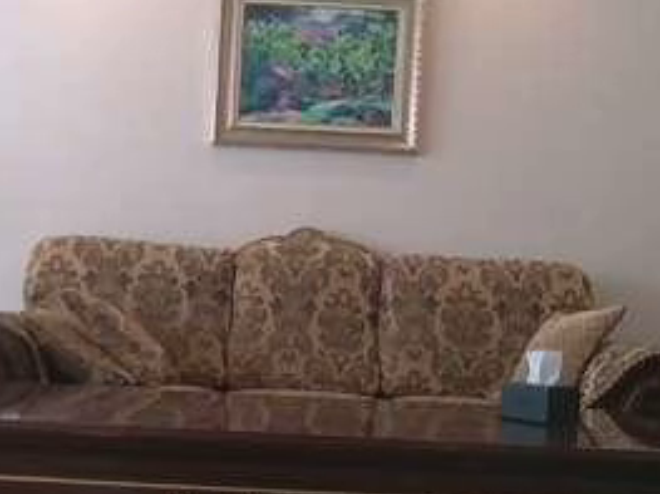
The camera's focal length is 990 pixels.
closer to camera (the table at <312, 465> vs point <239, 99>): The table at <312, 465>.
point <319, 8> camera distance: 3.9 m.
real distance the table at <312, 465> to point <126, 48>: 2.5 m.
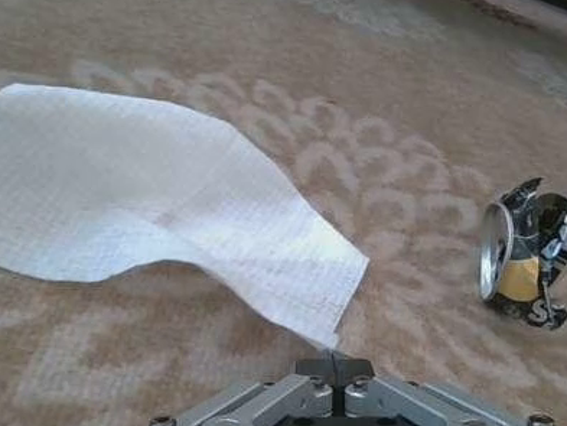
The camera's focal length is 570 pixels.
closer to camera (point <508, 269> vs point <463, 217>): Point <508, 269>.
the crushed shiny can at <527, 250> camera distance: 0.3 m.
real distance the crushed shiny can at <527, 250> to the white paper scrap at <139, 184>: 0.2 m.
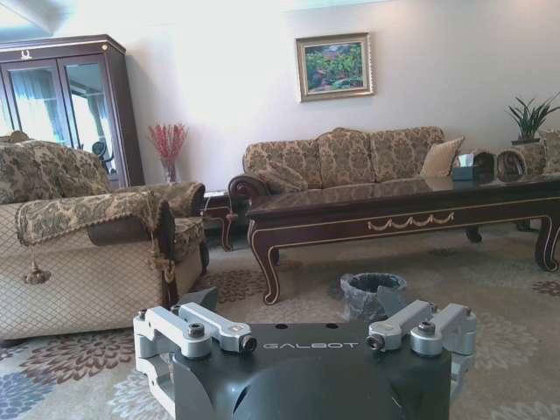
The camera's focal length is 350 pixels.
closer to camera (point <279, 50> vs the table at <394, 210>): The table at <394, 210>.
point <471, 53> camera distance: 3.7 m.
real distance point <298, 110> to the table at <394, 210>: 2.3 m.
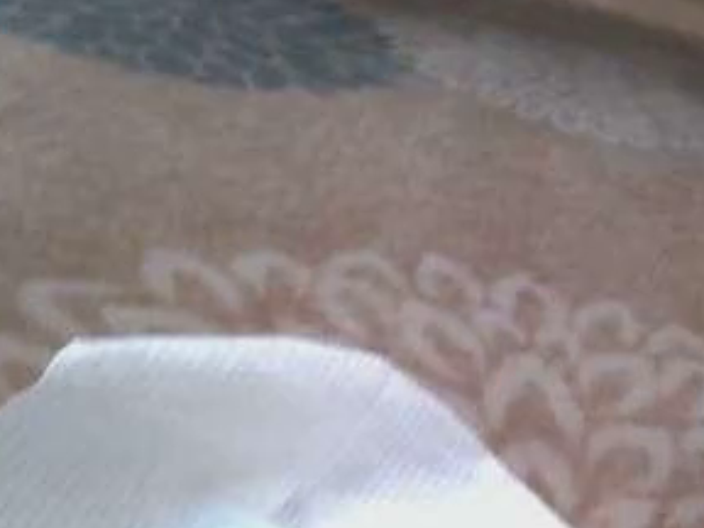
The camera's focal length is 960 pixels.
closer to camera (the white paper scrap at <223, 473> vs point <336, 106>): The white paper scrap at <223, 473>.
point <201, 123> camera distance: 0.6 m.
real distance the white paper scrap at <223, 473> to point <336, 106>: 0.4 m.
